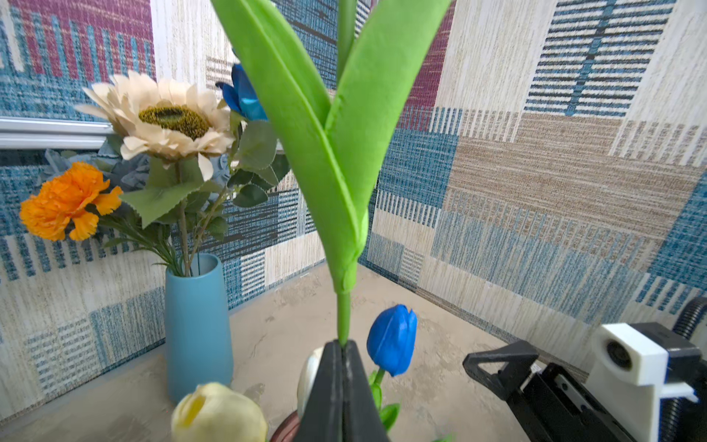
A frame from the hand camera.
check: width of the blue tulip at pixel 394,329 < 1.7 centimeters?
[A] No
[B] Yes
=> A
Tell me which of the blue tulip at pixel 394,329 and the thin green stem at pixel 350,19 is more distant from the lens.
[A] the thin green stem
[B] the blue tulip
=> B
The white tulip at pixel 214,415 and the blue vase: which is further from the camera?
[A] the blue vase
[B] the white tulip
=> A
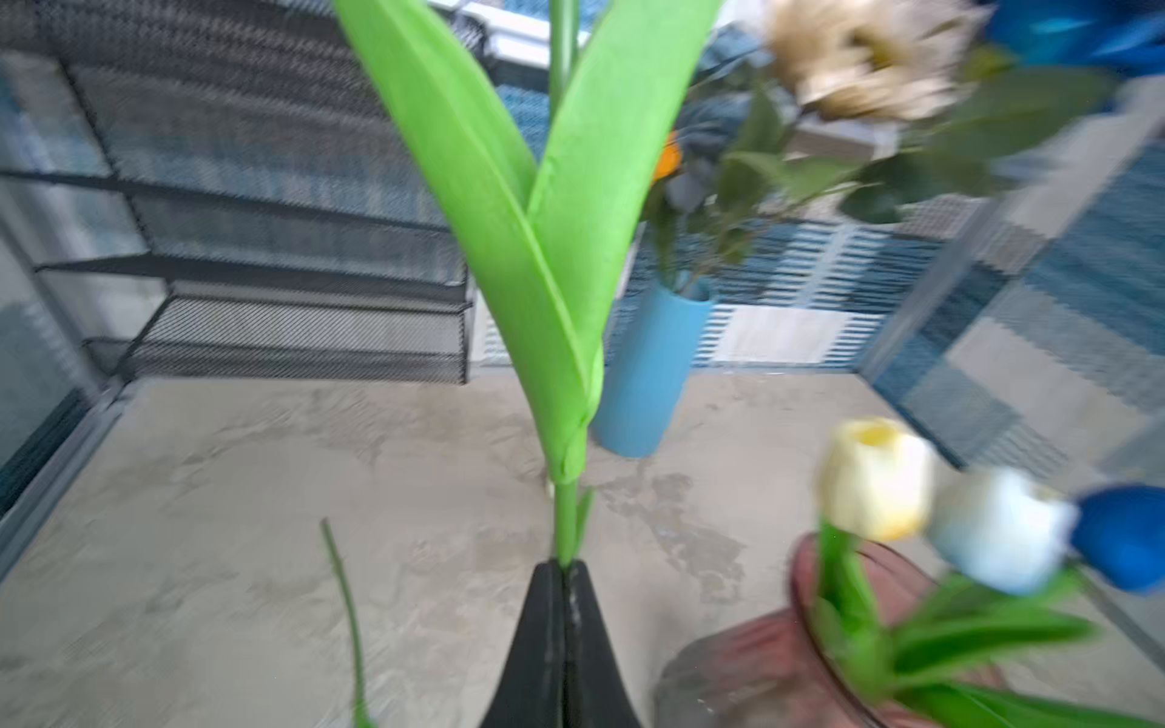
check: width of the tall blue vase at pixel 649,370 < 10 centimeters?
[A] Yes
[B] No
=> A
Tell me which of the thin green stem at pixel 560,84 and the red vase at pixel 754,676 is more distant from the lens.
[A] the red vase
[B] the thin green stem
=> A
The tall blue vase at pixel 649,370 and the white tulip at pixel 875,478: which is further from the camera?
[A] the white tulip
[B] the tall blue vase
=> B
